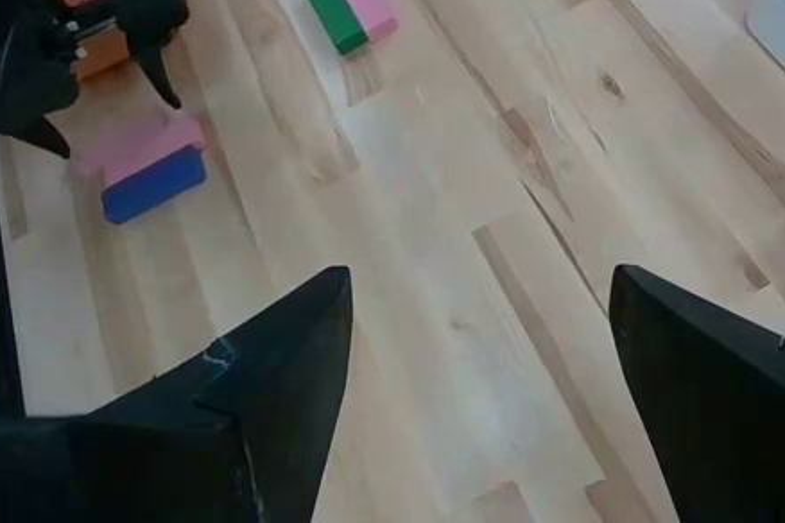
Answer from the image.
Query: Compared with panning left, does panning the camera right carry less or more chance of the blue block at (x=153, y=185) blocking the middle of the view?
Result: Less.
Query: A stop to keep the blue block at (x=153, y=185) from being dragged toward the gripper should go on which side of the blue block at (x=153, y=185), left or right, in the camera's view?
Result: Right.
